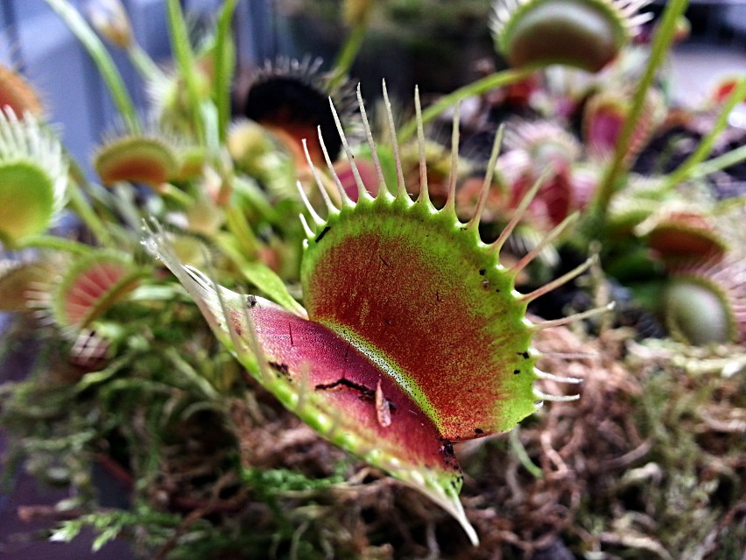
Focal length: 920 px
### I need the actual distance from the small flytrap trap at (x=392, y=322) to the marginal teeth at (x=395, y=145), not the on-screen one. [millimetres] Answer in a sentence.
From the small flytrap trap at (x=392, y=322) to the marginal teeth at (x=395, y=145) it is 16 mm.

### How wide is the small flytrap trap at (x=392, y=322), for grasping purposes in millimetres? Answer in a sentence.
The real-world width of the small flytrap trap at (x=392, y=322) is close to 29 mm.

